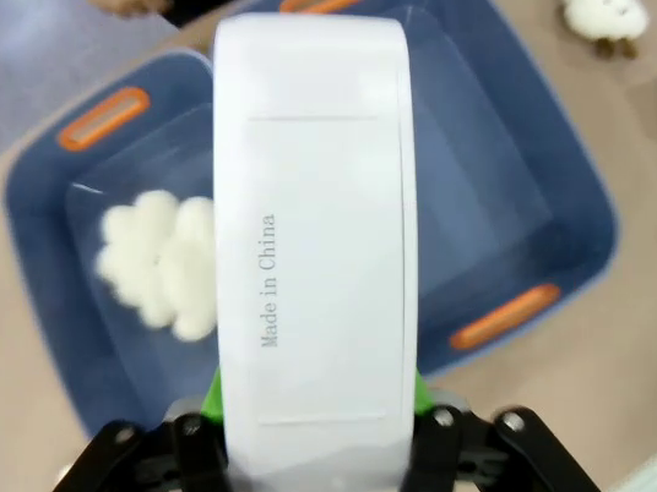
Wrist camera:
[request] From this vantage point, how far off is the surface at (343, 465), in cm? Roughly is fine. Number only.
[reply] 11
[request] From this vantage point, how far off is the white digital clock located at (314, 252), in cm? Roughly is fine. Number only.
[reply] 10
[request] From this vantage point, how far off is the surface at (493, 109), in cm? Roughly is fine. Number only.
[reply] 36
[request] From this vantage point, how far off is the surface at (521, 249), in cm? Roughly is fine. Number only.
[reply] 35
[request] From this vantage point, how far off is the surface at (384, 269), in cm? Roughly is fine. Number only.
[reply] 11
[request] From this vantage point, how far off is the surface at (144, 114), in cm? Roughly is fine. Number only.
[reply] 34
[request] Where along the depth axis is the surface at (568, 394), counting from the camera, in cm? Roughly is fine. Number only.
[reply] 35
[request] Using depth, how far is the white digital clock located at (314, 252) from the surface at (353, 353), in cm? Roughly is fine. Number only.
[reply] 3
